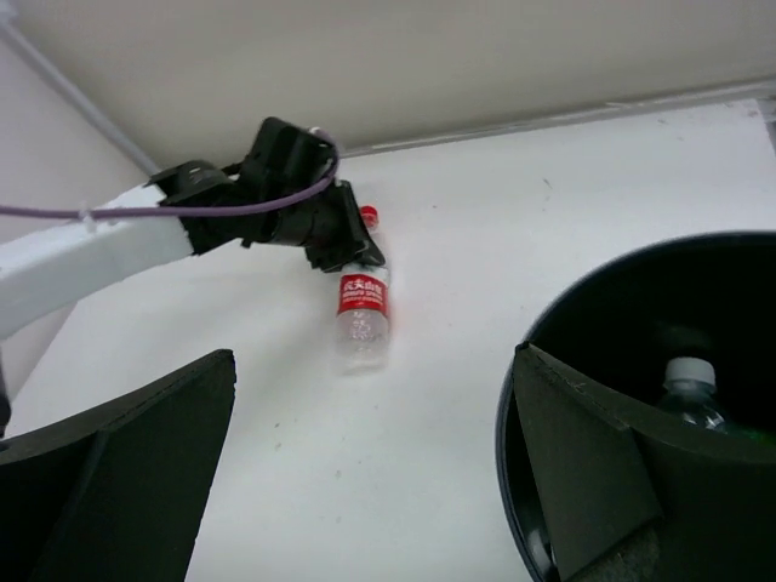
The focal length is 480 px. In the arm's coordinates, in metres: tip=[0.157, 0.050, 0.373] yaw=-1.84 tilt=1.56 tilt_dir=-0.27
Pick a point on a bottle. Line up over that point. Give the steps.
Bottle: pixel (361, 332)
Going straight down, the gripper lands at: (528, 563)
Offset right in the image ~ -0.140 m
Offset up in the image ~ 0.244 m
Image right, in the arm's axes = (cos(yaw), sin(yaw)) = (cos(-1.84), sin(-1.84)) = (-0.266, -0.964)
Image up, in the arm's axes = (-sin(yaw), cos(yaw)) = (0.964, -0.266)
Move = offset right * image right + offset up * image up = -0.140 * (-0.266, -0.964) + 0.244 * (0.964, -0.266) = (0.272, 0.070) m
Goal = tip + move = (0.157, 0.050) + (0.272, 0.070) = (0.429, 0.120) m
Distance to move = sqrt(0.272**2 + 0.070**2) = 0.281 m
Lined up before the move (within 0.02 m)? 0.281 >= 0.02, so no
